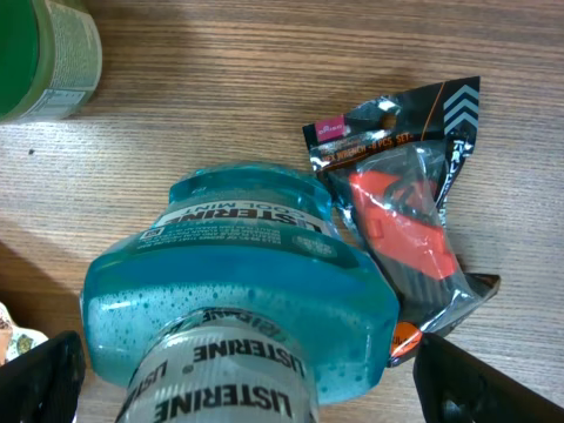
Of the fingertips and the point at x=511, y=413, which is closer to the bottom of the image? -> the point at x=511, y=413
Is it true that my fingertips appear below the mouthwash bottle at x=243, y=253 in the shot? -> yes
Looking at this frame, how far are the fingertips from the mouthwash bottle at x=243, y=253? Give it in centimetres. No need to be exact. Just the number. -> 3
